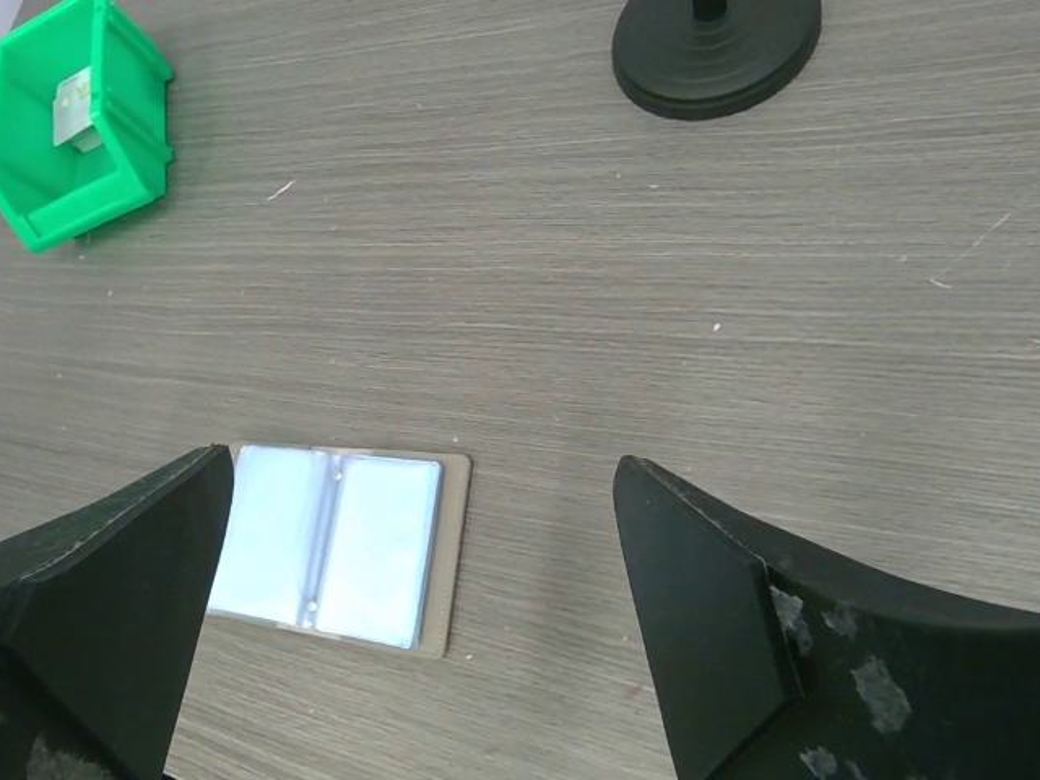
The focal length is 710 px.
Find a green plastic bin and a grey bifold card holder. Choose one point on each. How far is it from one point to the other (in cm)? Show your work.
Green plastic bin: pixel (44, 186), depth ≈ 56.3 cm
Grey bifold card holder: pixel (337, 569), depth ≈ 37.8 cm
Offset across the image ≈ 37.0 cm
Depth offset = 56.3 - 37.8 = 18.5 cm
Straight-line distance = sqrt(offset across the image^2 + depth offset^2) = sqrt(37.0^2 + 18.5^2) = 41.4 cm
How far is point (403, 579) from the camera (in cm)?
36.3
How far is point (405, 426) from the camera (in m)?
0.400
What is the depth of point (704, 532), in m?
0.102
